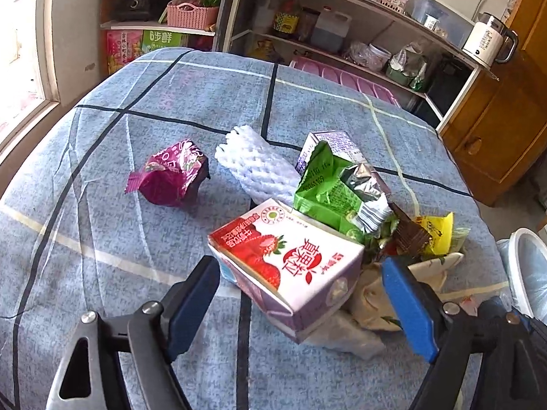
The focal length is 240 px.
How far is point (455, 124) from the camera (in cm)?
104.0
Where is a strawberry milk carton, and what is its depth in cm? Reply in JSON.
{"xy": [293, 265], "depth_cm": 10.7}
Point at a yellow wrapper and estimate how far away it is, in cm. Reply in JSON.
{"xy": [437, 226], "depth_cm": 19.0}
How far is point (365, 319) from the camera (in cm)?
12.0
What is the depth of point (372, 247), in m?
0.120
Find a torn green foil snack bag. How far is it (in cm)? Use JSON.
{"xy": [339, 192], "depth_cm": 13.4}
